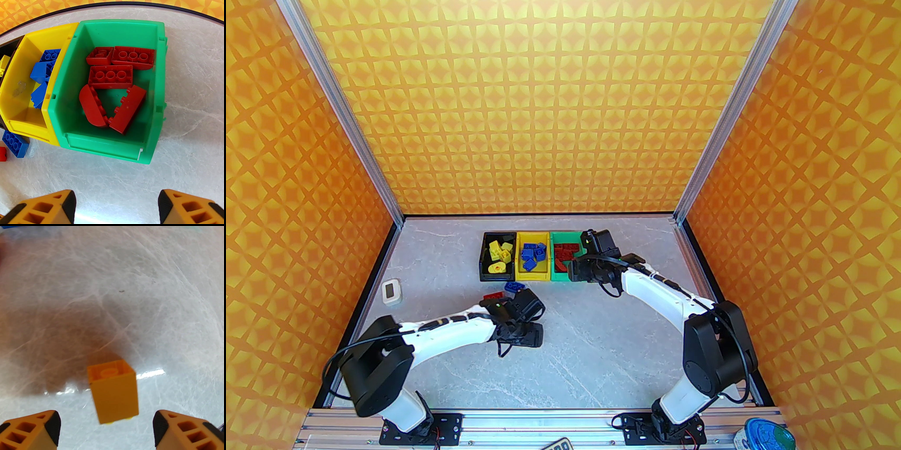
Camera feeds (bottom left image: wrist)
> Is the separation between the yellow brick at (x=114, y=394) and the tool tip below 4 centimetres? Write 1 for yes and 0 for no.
1
